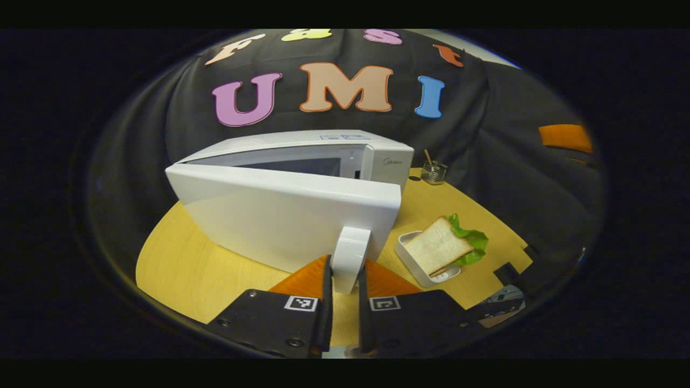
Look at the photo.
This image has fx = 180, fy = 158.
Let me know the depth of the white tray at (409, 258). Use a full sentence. The white tray at (409, 258) appears at a camera distance of 0.286 m.
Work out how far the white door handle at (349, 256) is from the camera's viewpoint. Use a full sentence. The white door handle at (349, 256) lies at roughly 0.111 m from the camera.
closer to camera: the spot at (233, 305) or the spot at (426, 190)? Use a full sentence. Checking the spot at (233, 305) against the spot at (426, 190), the one with less depth is the spot at (233, 305).
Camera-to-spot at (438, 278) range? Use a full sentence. The camera sees the spot at (438, 278) at a depth of 0.258 m.
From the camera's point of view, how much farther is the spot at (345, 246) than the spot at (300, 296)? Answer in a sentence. The depth of the spot at (345, 246) minus the depth of the spot at (300, 296) comes out to 0.036 m.
